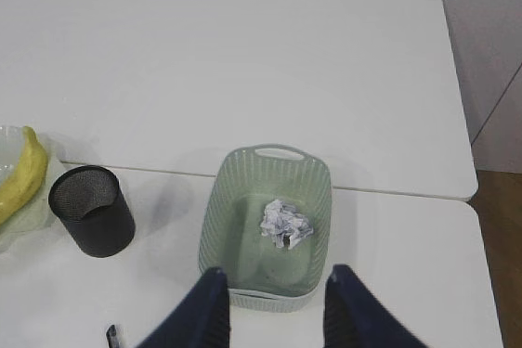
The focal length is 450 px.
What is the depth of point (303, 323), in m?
0.585
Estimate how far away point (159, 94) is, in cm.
80.3
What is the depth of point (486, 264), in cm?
64.3
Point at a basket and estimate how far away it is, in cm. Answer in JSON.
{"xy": [222, 211], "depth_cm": 62.3}
